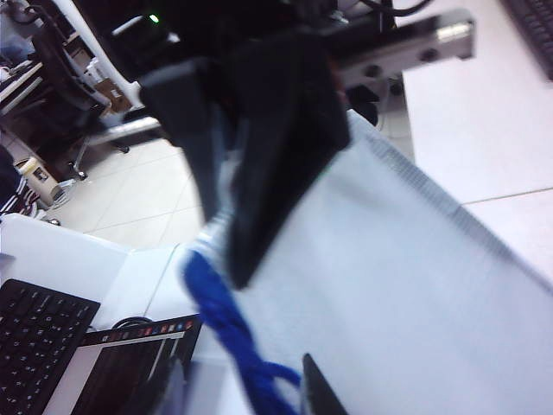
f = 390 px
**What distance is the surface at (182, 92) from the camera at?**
0.5 ft

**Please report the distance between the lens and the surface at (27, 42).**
9.7 ft

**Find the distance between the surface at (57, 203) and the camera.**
10.0 ft

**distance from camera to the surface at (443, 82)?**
2.2 ft

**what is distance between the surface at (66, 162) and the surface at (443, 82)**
10.8 ft

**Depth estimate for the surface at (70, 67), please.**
9.5 ft

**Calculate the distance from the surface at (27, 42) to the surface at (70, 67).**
1.4 ft

